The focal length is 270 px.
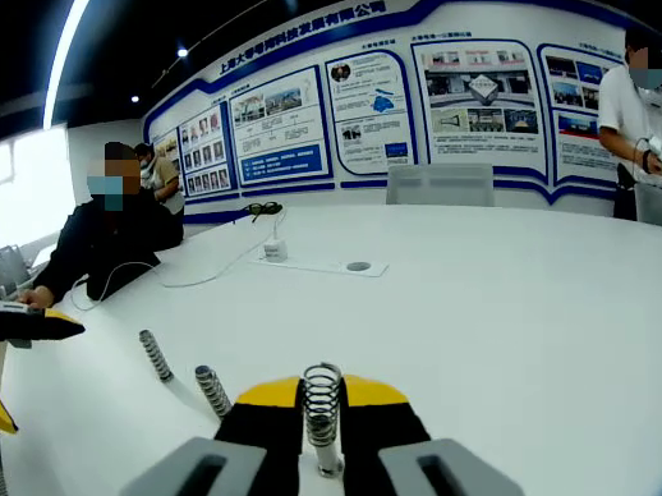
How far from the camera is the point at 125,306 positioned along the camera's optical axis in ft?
1.25

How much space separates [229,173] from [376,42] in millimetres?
2130

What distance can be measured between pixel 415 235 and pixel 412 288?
25.1 centimetres

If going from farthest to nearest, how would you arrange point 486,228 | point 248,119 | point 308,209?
1. point 248,119
2. point 308,209
3. point 486,228

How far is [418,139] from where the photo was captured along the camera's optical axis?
187.0 cm

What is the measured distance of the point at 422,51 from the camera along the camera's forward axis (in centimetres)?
157.5

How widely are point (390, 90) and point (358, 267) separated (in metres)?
1.92

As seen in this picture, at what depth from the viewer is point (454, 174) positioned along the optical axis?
90.1 cm

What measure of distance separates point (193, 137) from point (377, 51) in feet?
8.37

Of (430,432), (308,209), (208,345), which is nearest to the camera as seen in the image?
(430,432)

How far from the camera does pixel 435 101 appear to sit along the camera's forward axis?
5.560 ft

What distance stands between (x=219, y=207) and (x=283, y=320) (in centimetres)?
325.1

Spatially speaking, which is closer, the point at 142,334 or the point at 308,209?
the point at 142,334

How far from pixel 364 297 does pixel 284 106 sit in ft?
8.05

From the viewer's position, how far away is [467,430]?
13.9cm

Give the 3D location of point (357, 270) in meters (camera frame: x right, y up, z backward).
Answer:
(0.043, -0.037, -0.440)

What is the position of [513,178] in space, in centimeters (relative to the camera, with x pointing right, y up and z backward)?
(135.3, 51.8, -161.6)

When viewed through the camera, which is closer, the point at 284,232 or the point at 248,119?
the point at 284,232

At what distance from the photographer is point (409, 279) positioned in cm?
38.5

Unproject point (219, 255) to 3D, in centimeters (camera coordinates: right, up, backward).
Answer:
(-27.3, -1.7, -61.8)

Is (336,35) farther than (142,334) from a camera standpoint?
Yes

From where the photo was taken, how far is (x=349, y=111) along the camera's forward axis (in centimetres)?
204.3

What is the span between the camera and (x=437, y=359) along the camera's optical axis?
21.7 centimetres
